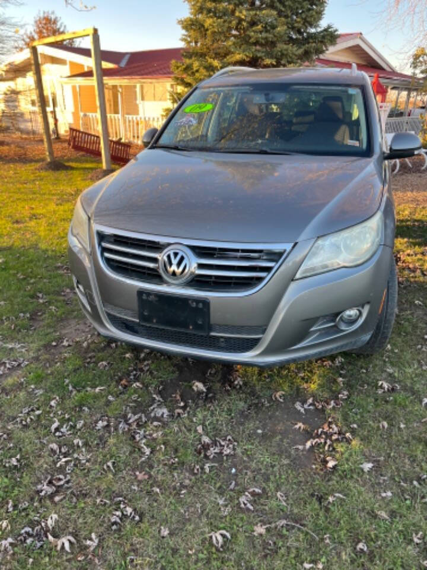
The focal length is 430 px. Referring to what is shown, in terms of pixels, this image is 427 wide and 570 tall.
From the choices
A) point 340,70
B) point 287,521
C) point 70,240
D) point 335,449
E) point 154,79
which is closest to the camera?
point 287,521

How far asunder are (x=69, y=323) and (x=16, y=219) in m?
3.96

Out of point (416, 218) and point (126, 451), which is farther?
point (416, 218)

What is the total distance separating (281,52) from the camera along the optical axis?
12.0 metres

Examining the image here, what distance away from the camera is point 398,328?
358cm

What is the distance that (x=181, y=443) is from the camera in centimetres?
248

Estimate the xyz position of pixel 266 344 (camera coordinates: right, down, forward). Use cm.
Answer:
(28, 31, 229)

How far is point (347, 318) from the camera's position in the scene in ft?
7.75

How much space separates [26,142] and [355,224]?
1904 cm

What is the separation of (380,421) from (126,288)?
1.71m

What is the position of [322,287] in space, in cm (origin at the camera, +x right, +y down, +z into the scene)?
(56, 1, 221)

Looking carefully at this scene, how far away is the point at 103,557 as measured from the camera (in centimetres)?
189

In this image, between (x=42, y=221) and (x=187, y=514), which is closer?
(x=187, y=514)

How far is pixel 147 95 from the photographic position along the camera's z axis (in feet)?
63.2

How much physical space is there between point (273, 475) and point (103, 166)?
1006 cm

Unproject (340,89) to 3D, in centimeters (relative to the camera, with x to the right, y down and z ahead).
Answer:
(104, -161, 356)

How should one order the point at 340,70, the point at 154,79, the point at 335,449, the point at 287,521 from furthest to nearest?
the point at 154,79 > the point at 340,70 > the point at 335,449 > the point at 287,521

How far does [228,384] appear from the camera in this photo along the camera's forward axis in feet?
9.67

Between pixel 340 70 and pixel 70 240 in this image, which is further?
pixel 340 70

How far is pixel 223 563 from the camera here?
1.86 m

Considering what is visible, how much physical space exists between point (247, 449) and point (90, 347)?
1.59 meters

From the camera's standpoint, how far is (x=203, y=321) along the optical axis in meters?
2.30

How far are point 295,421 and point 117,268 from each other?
1.41 meters
